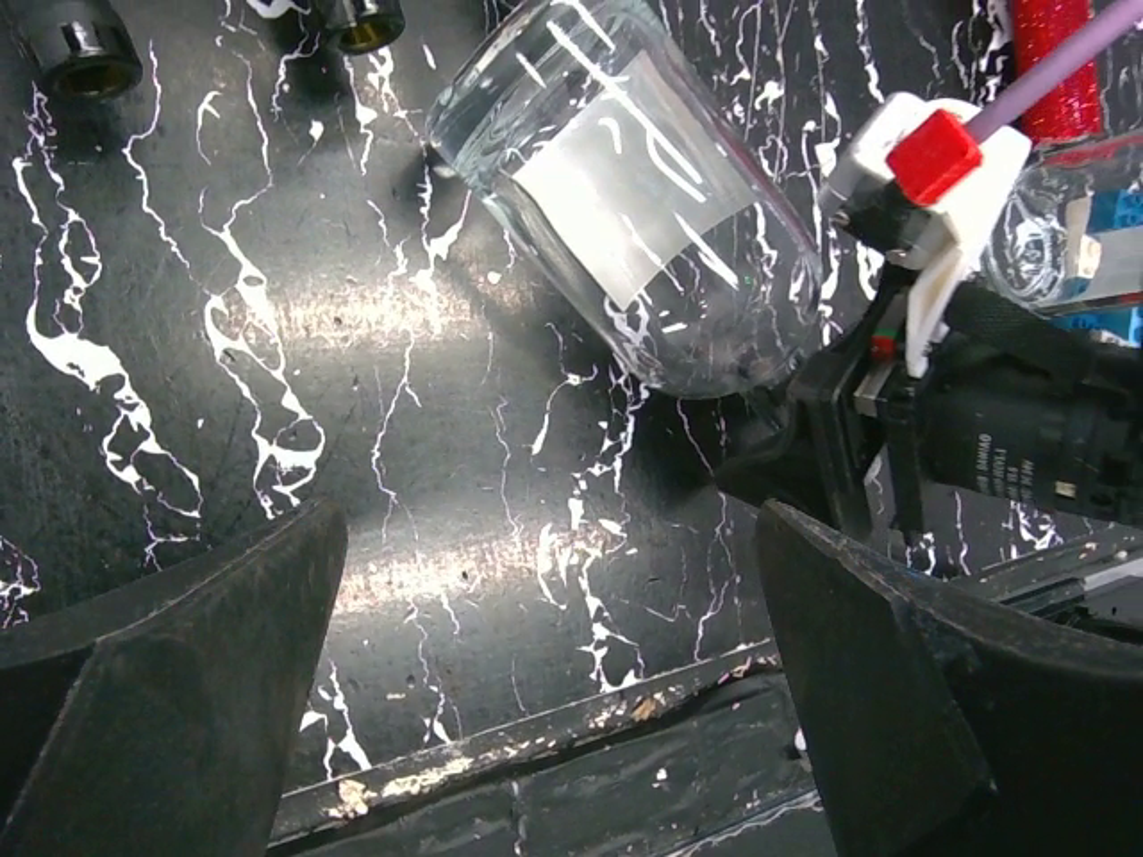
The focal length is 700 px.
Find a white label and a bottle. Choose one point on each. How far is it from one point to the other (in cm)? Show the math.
White label: pixel (633, 179), depth ≈ 23.3 cm
Bottle: pixel (577, 124), depth ≈ 22.5 cm
Offset across the image ≈ 2.4 cm
Depth offset = 23.3 − 22.5 = 0.8 cm
Total distance = √(offset across the image² + depth offset²) = √(2.4² + 0.8²) = 2.5 cm
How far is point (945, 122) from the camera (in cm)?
18.6
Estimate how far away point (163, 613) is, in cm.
8.5
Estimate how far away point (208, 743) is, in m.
0.091
